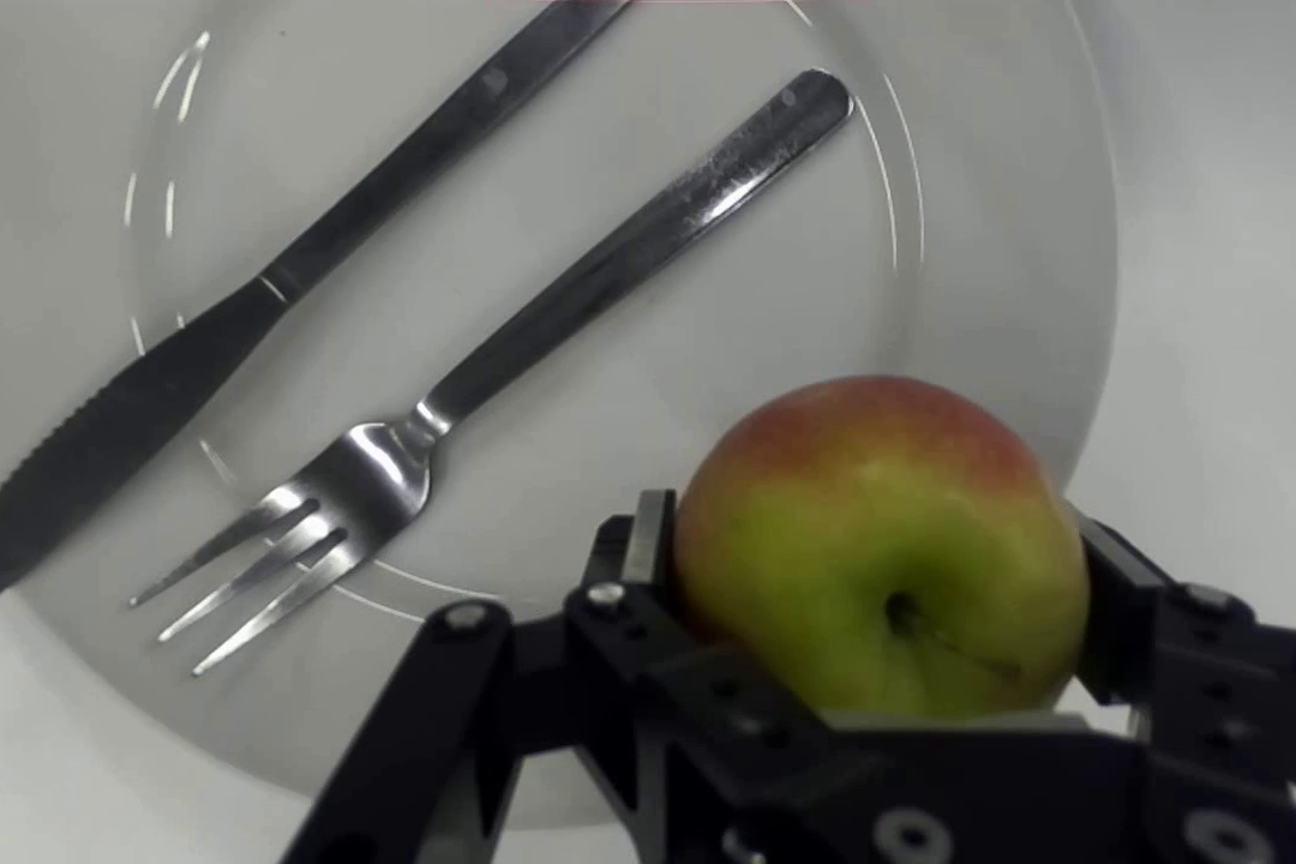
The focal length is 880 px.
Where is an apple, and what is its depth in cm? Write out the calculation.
Location: (875, 539)
Edge pixels: (676, 548), (1081, 548)
Apparent size = 1081 - 676 = 405 px
Actual size ≈ 6.1 cm
Distance from the camera = focal length × actual size / apparent size = 880 × 6.1 / 405 = 13.3 cm
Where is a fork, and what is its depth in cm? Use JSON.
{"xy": [599, 282], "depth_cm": 21.0}
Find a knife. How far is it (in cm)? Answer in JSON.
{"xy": [334, 233], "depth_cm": 20.4}
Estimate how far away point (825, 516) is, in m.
0.126
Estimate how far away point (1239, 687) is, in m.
0.099
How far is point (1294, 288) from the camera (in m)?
0.226
